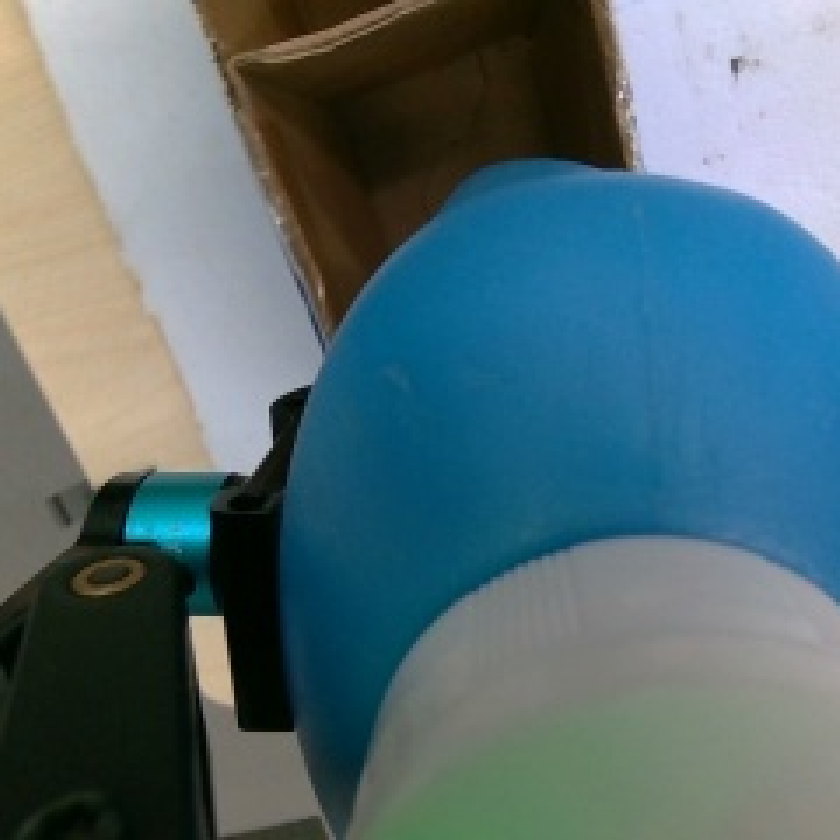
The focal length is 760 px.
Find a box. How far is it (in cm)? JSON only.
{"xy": [404, 92], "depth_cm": 33.6}
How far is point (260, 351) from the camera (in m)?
0.381
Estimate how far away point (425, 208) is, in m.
0.350
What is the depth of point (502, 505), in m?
0.075
